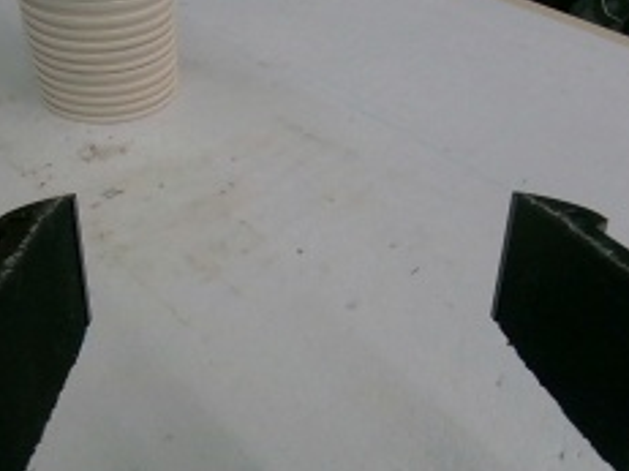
Identify the one closer to the camera: point column 140, row 191 or point column 191, row 42.
A. point column 140, row 191
B. point column 191, row 42
A
Tell which is farther away: point column 575, row 200 or point column 559, row 423.
A. point column 559, row 423
B. point column 575, row 200
B
How far is point column 562, row 450 beyond point column 42, row 260 as seen from the camera?
A. 3.3 cm
B. 1.9 cm
C. 9.7 cm
D. 5.7 cm
C
Find the depth of point column 407, row 426.
A. 56.4 cm
B. 18.3 cm
C. 32.2 cm
D. 10.4 cm
B
Could you tell me how far apart point column 140, row 191 and point column 407, row 426 really are?
A. 23.5 cm
B. 14.3 cm
B
